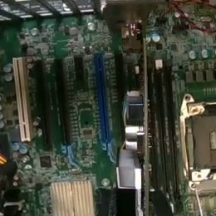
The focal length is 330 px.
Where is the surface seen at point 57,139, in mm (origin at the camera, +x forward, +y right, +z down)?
(349, -53, 32)

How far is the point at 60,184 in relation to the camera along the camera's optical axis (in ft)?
1.15

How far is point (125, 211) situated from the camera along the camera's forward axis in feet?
0.42

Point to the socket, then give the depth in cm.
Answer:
(213, 139), 34.6 cm

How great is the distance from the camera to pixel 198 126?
343mm

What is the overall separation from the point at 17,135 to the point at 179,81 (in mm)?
178

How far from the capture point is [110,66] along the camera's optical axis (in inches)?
13.26

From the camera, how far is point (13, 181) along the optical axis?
0.35m

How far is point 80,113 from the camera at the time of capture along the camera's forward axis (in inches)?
13.56

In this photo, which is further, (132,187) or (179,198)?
(179,198)

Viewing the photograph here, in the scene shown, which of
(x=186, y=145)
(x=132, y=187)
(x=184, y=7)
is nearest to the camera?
(x=132, y=187)

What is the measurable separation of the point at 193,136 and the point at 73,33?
6.45 inches

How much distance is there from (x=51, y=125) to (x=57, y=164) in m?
0.04

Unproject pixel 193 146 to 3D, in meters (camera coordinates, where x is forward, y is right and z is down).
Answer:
(0.347, 0.090, 0.040)

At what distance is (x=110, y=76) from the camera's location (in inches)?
13.32

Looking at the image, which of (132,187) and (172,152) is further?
(172,152)

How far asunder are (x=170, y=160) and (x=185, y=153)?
1.7 centimetres

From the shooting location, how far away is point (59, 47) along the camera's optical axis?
33.5 centimetres

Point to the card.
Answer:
(128, 206)
